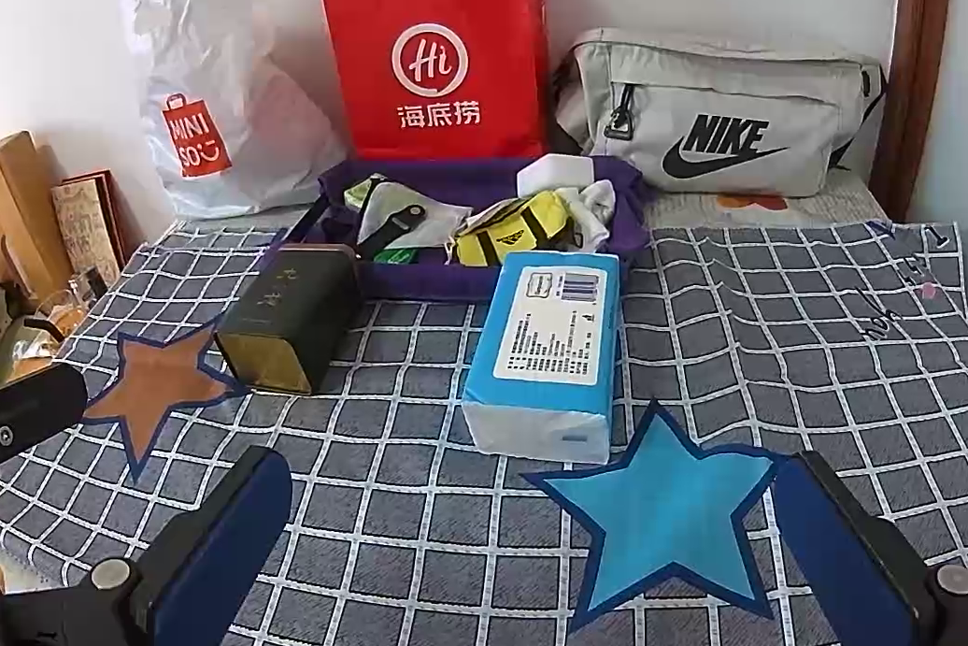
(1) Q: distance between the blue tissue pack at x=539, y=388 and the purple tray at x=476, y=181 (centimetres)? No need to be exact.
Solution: around 36 cm
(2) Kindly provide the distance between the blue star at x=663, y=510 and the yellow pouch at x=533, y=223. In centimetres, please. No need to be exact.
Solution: around 29 cm
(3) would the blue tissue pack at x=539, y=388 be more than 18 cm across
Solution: no
